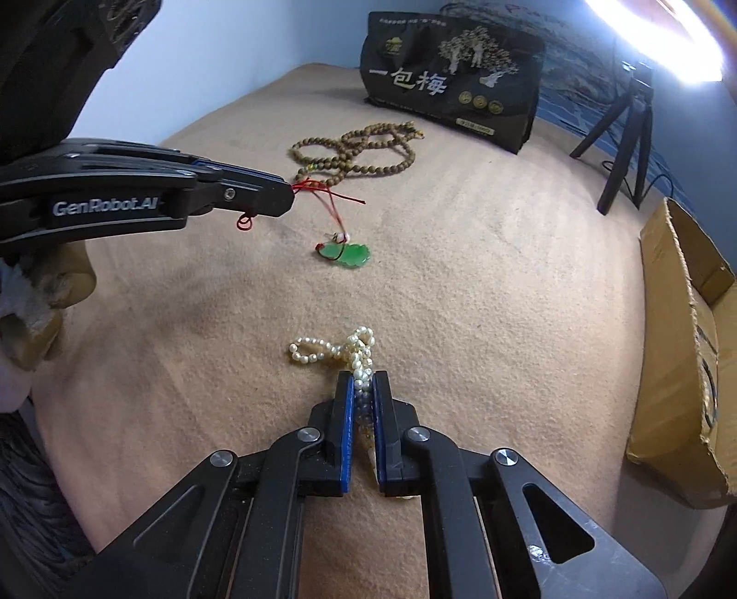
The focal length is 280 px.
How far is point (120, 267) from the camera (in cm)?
18.5
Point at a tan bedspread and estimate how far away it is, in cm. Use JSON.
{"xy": [500, 296], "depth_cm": 15.5}
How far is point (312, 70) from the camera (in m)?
0.436
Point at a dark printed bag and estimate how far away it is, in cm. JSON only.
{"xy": [466, 73], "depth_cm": 22.5}
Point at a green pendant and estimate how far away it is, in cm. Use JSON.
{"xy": [354, 254], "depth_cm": 17.3}
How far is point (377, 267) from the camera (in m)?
0.169
